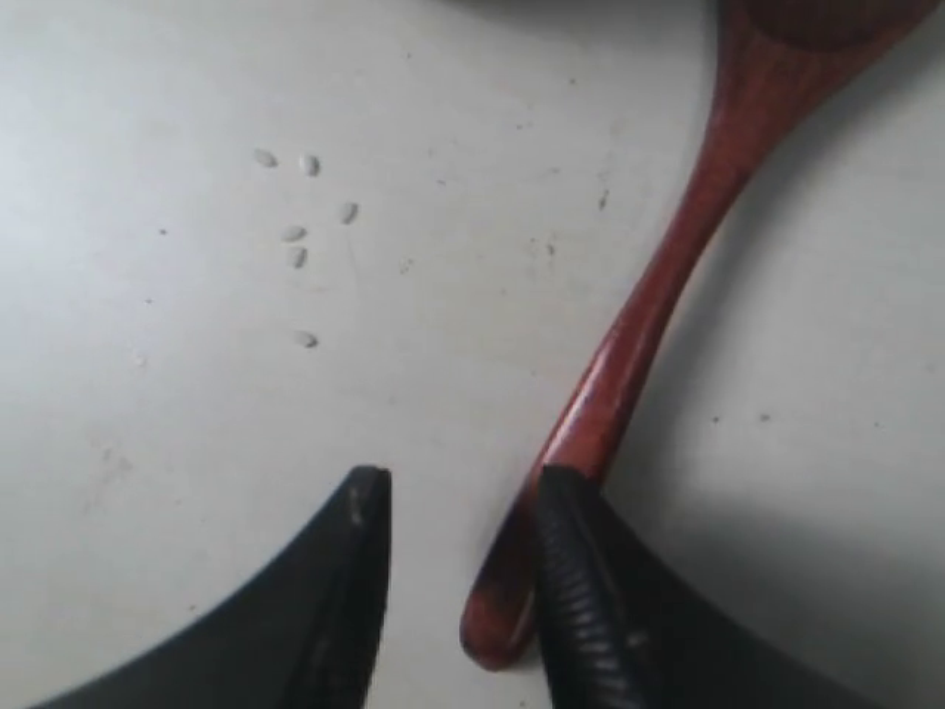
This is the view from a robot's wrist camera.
How do I get my jaws over to the wooden spoon? Need all three directions. Report lengths in meters. -> Right: 0.058 metres / up: 0.071 metres / forward: 0.037 metres
